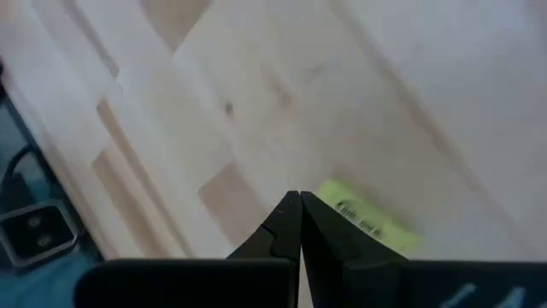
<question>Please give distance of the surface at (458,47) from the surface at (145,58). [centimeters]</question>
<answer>The distance is about 17.4 cm.</answer>
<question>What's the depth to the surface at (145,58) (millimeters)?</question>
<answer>Somewhere near 181 mm.</answer>
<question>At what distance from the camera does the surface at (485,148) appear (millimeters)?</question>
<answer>Close to 108 mm.</answer>
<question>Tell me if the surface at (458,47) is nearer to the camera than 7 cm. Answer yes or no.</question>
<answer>no</answer>
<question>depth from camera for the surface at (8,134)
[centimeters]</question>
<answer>27.9 cm or so.</answer>
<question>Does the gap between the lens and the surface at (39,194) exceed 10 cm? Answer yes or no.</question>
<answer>yes</answer>
